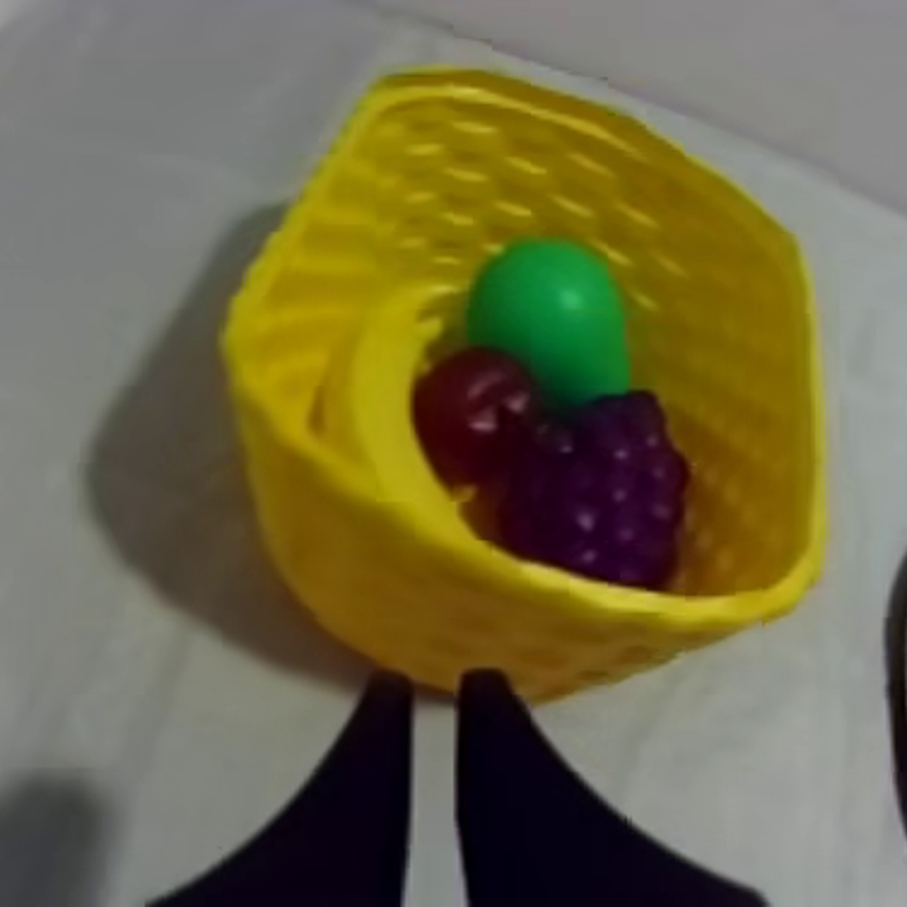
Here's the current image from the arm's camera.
If the banana were moved halfway toward the pear, would it then be left of the pear in the camera's view?
[a] no
[b] yes
=> [b]
If the arm adds an item to the left end of the row formed by the banana and the pear, which one does it go next to, the banana or the pear?
[a] the banana
[b] the pear
=> [a]
